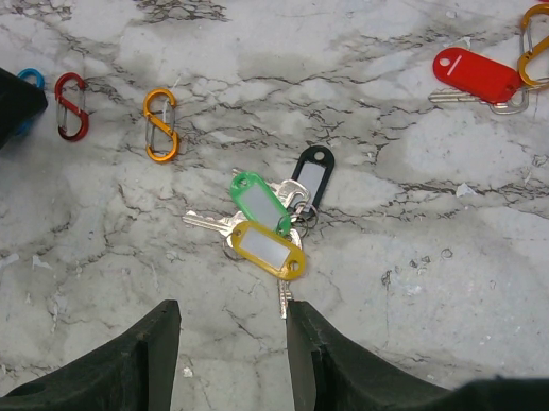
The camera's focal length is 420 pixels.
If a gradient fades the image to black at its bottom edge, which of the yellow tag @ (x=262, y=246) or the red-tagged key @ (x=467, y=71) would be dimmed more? the yellow tag
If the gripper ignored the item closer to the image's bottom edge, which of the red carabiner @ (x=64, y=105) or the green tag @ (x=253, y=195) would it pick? the red carabiner
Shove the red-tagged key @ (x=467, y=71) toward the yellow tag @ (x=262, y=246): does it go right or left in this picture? left
